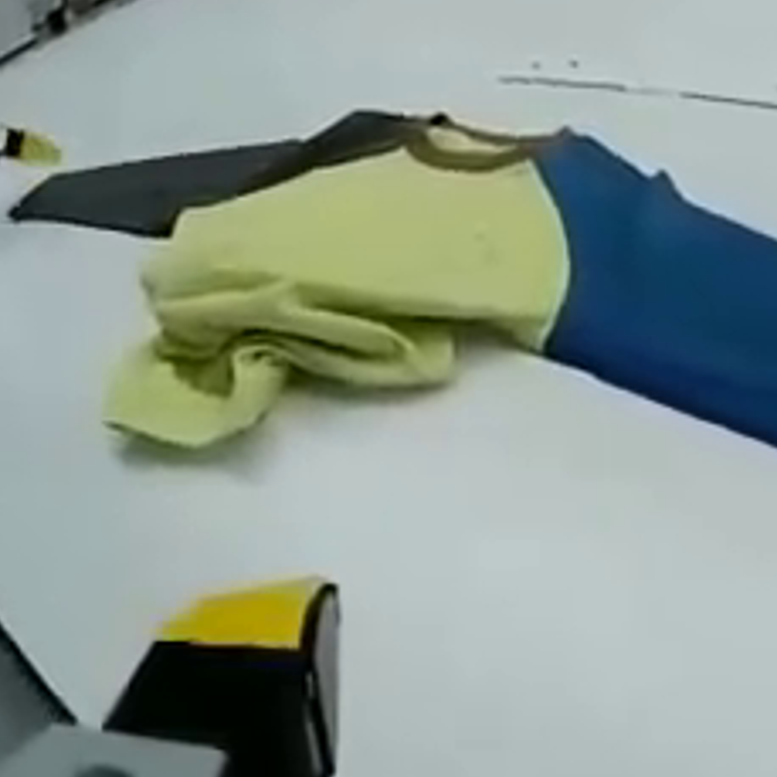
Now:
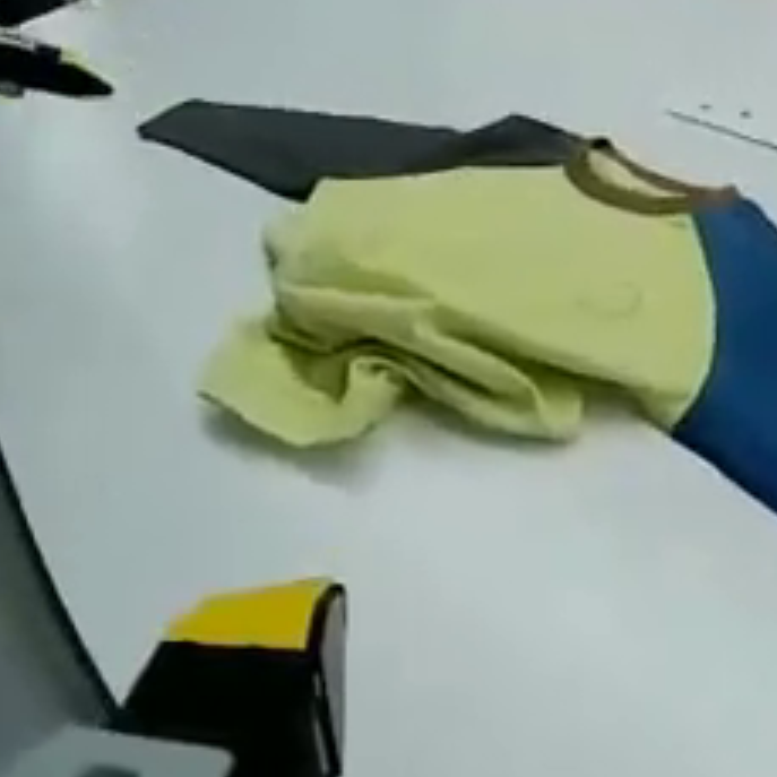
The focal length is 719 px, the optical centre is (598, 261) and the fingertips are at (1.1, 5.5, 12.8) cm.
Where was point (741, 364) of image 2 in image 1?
[599, 279]
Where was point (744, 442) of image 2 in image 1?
[617, 348]
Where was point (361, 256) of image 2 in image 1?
[223, 260]
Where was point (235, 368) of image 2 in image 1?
[133, 393]
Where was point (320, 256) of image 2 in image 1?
[187, 270]
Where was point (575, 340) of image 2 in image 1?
[435, 289]
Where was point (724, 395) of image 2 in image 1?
[588, 309]
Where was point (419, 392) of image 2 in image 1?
[300, 371]
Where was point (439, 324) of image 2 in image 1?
[304, 299]
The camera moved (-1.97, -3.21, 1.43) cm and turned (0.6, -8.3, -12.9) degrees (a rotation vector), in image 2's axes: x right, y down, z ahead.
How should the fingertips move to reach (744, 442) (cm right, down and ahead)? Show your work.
In image 1: (617, 348)
Lens distortion: too large to triangulate
Depth by eye: about 30.4 cm
Right of the camera: about 6.4 cm
Down from the camera: about 8.0 cm
From the fingertips = (right, down, depth) - fingertips = (6.4, 8.0, 30.4) - (1.1, 5.5, 12.8) = (5.3, 2.5, 17.6) cm
Between the fingers? no
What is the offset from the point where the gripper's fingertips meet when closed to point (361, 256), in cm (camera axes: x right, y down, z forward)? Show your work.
In image 1: (223, 260)
Lens distortion: too large to triangulate
Depth by eye: about 32.8 cm
Right of the camera: about -11.2 cm
Down from the camera: about -0.3 cm
From the fingertips = (right, down, depth) - fingertips = (-11.2, -0.3, 32.8) - (1.1, 5.5, 12.8) = (-12.3, -5.8, 20.0) cm
Between the fingers? no
